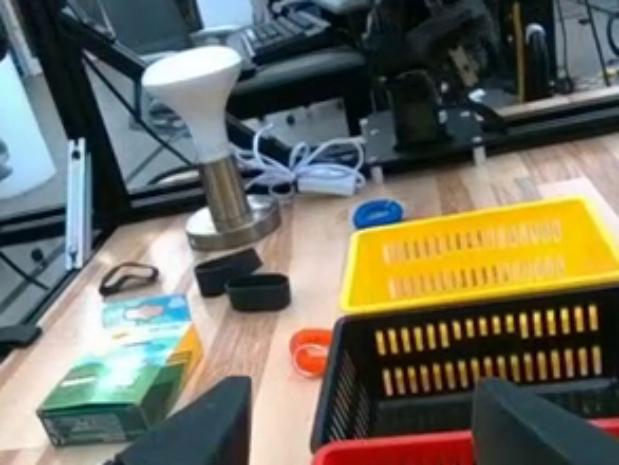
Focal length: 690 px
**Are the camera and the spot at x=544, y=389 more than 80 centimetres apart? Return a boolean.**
False

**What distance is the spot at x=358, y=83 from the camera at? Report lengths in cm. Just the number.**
113.8

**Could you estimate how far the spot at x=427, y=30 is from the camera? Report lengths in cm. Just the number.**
53.5

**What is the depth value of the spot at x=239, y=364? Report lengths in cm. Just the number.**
46.3

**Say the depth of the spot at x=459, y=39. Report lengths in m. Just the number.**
0.550

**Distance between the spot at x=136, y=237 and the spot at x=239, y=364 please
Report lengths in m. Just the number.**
0.326

